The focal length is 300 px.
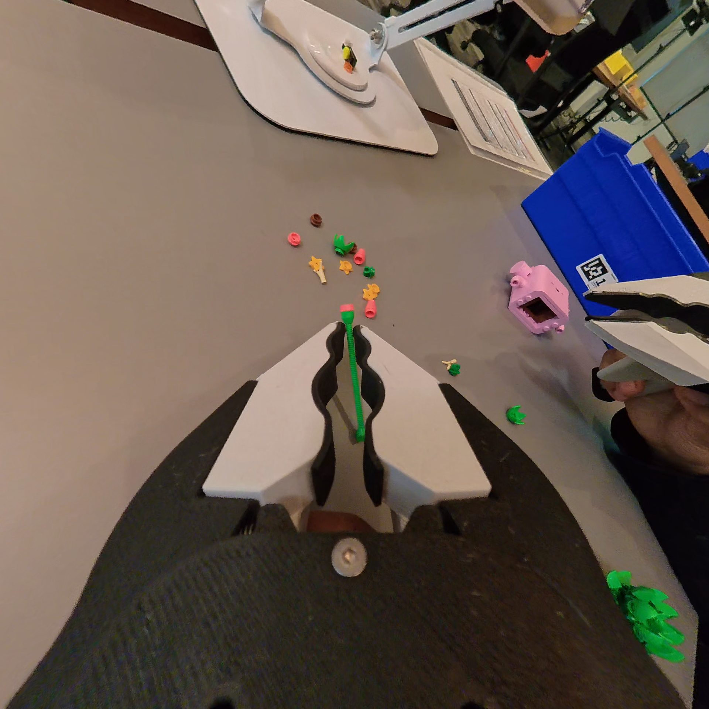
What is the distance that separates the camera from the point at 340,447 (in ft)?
0.505

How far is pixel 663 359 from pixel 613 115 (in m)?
7.330

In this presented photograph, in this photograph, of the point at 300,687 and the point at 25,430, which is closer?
the point at 300,687

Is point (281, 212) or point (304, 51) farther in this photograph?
point (304, 51)

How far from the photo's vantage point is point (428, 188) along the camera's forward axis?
0.296 metres

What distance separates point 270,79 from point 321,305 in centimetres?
18.3

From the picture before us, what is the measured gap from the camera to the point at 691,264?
17.48 inches

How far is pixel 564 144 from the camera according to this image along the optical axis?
3.787m

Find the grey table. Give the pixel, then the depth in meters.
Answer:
[134, 268], 0.132 meters

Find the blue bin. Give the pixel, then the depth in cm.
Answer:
[613, 215], 34.4 cm

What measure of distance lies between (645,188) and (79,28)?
2.176 ft

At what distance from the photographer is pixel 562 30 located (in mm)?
249

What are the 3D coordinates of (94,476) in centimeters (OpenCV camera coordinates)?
(-9.0, 4.2, 10.3)

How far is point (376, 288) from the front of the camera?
0.205 m

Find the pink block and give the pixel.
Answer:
[539, 303]

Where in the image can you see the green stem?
(355, 377)

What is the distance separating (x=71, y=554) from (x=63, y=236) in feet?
0.391

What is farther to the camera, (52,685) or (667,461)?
(667,461)

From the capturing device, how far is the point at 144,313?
0.128 m

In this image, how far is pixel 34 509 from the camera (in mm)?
93

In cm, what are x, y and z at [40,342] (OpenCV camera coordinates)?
(-11.3, -0.4, 10.8)
